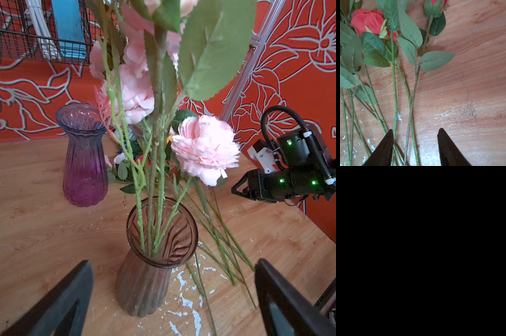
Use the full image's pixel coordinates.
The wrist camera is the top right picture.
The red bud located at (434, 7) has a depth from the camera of 0.162 m.
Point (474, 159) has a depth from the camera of 0.166 m.
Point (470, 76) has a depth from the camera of 0.176 m.
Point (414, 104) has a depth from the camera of 0.192 m.
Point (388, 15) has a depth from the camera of 0.178 m.
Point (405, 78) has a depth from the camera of 0.199 m.
